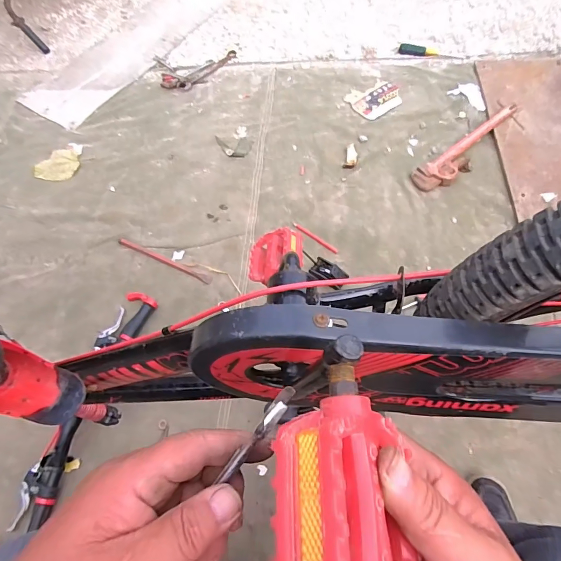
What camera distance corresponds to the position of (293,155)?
3.581ft

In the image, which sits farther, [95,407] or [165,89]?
[165,89]

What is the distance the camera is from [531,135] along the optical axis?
3.487ft

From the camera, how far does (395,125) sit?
1.122 metres

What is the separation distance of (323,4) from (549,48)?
780mm

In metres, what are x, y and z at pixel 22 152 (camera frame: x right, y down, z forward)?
(-0.772, -0.382, 1.141)

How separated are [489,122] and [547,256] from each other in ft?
3.380

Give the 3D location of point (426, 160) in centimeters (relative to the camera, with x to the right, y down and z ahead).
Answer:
(39.9, -32.7, 104.2)

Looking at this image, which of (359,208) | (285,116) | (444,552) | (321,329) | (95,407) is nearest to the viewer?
(444,552)

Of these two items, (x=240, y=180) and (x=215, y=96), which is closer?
(x=240, y=180)

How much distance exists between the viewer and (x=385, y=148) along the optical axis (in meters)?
1.070

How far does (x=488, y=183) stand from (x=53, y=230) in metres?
1.168

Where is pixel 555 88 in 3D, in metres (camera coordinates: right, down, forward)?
(0.799, -0.558, 1.109)

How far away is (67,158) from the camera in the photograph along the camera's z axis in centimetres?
111.9

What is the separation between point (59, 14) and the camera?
143.7cm

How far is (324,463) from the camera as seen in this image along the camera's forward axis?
14.3 centimetres

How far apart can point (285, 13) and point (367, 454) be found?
63.72 inches

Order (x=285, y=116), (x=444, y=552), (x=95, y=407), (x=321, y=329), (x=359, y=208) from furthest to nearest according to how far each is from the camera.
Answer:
(x=285, y=116) > (x=359, y=208) > (x=95, y=407) > (x=321, y=329) > (x=444, y=552)

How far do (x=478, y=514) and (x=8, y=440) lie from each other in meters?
0.977

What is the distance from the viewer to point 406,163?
41.13 inches

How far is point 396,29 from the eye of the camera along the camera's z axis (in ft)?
4.350

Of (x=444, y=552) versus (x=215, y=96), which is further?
(x=215, y=96)

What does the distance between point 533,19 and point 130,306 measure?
1.596 meters
